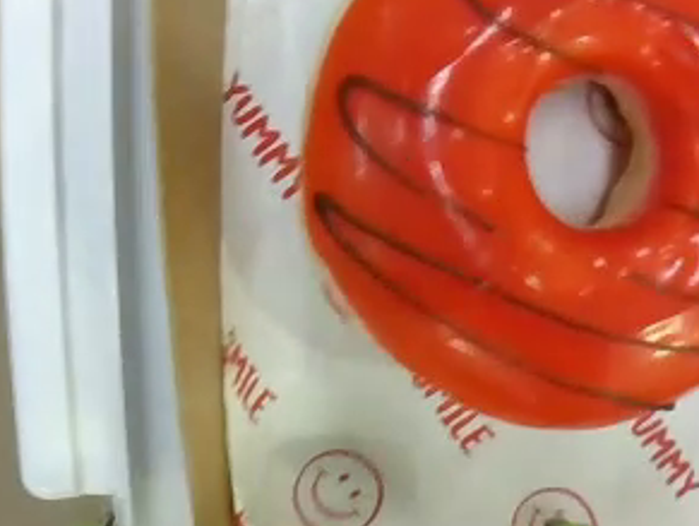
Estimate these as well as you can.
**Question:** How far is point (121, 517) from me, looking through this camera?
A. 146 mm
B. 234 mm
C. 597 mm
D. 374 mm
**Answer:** A. 146 mm

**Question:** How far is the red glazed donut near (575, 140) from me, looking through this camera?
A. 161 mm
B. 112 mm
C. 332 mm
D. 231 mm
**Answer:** A. 161 mm

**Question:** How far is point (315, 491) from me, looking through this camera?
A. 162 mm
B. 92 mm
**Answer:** A. 162 mm

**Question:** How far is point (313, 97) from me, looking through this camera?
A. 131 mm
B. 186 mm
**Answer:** A. 131 mm

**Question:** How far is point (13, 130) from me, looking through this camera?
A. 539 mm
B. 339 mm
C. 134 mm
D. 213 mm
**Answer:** C. 134 mm

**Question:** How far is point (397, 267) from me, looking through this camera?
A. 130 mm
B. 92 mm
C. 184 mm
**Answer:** A. 130 mm

